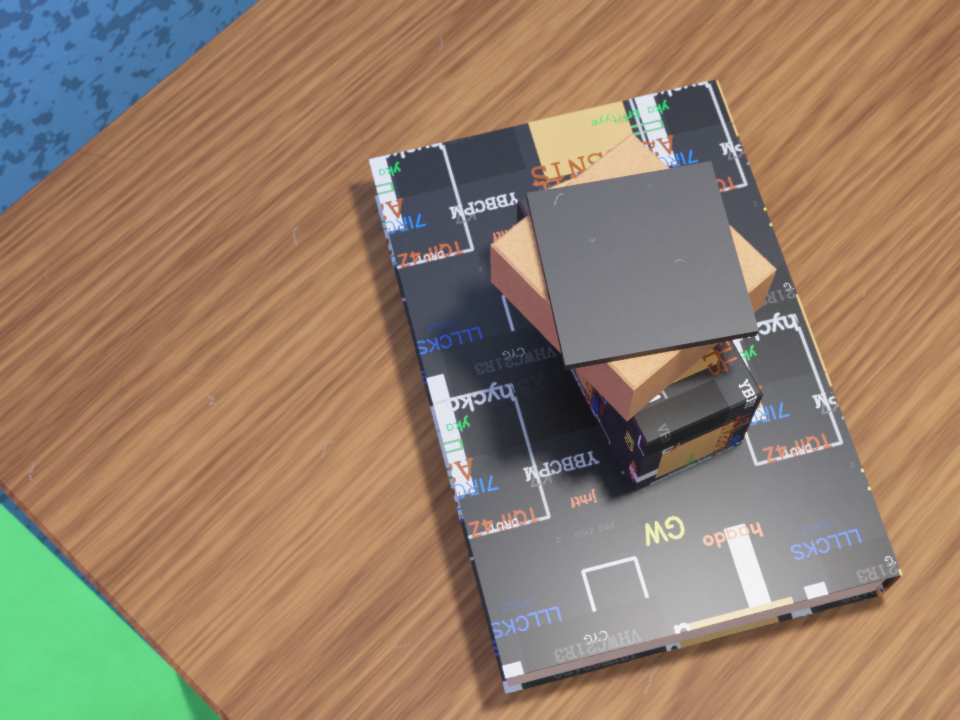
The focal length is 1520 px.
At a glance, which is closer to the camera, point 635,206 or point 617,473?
point 635,206

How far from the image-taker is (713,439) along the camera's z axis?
487 millimetres

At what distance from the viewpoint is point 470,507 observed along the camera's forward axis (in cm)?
50.2

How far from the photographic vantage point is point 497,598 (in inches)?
19.29

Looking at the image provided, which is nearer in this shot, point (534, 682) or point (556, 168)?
point (534, 682)

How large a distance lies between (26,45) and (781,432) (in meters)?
0.351

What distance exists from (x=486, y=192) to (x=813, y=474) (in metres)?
0.153

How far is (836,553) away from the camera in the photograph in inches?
19.46

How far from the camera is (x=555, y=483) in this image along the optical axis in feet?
1.655

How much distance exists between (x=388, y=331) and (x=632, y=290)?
13.8cm

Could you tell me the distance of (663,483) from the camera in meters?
0.504

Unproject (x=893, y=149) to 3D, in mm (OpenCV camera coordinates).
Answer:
(159, -81, 584)

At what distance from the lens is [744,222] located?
0.541 m

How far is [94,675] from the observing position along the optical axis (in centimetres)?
142.6

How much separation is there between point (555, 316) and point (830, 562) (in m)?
0.132

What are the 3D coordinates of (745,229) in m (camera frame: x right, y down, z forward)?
(0.095, -0.046, 0.540)

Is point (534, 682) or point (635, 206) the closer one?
point (635, 206)
